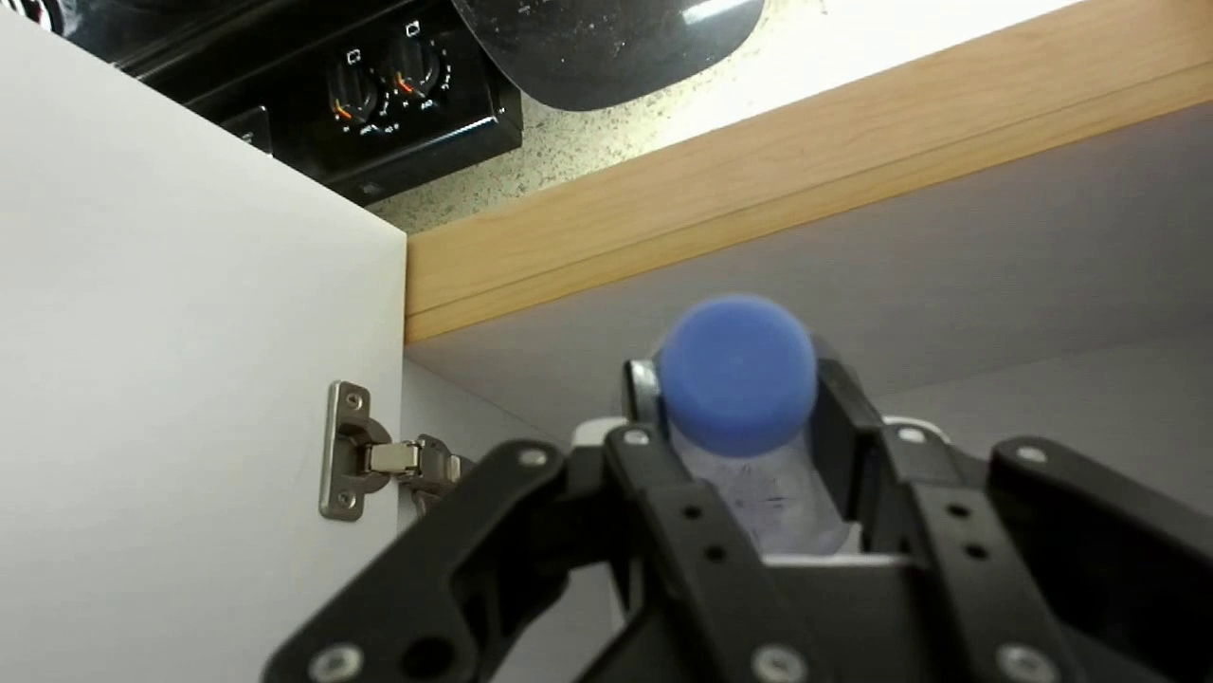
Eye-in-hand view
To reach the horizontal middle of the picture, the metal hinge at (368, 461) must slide right.
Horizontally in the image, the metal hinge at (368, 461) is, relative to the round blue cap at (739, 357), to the left.
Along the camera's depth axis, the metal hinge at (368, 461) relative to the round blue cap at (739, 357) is farther.
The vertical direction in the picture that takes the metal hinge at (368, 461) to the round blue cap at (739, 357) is up.
